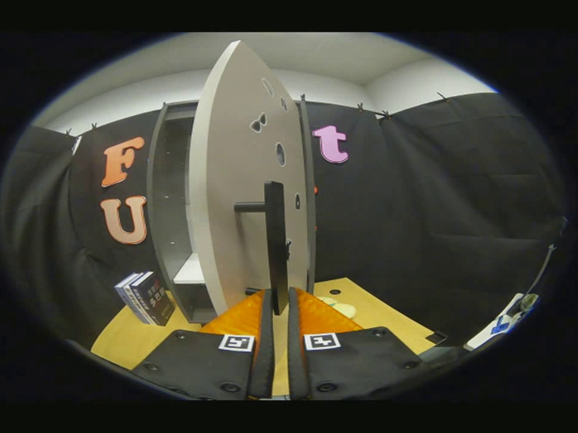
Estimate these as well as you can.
In this image, the depth of the point at (360, 269) is roughly 91.8 cm.
In this image, the depth of the point at (433, 127) is roughly 77.3 cm.
In this image, the depth of the point at (347, 193) is roughly 87.4 cm.
In this image, the depth of the point at (395, 215) is roughly 94.9 cm.
In this image, the depth of the point at (170, 92) is roughly 90.2 cm.
In this image, the depth of the point at (330, 215) is roughly 85.6 cm.
The segment joining the point at (395, 215) and the point at (170, 92) has a length of 168.9 cm.
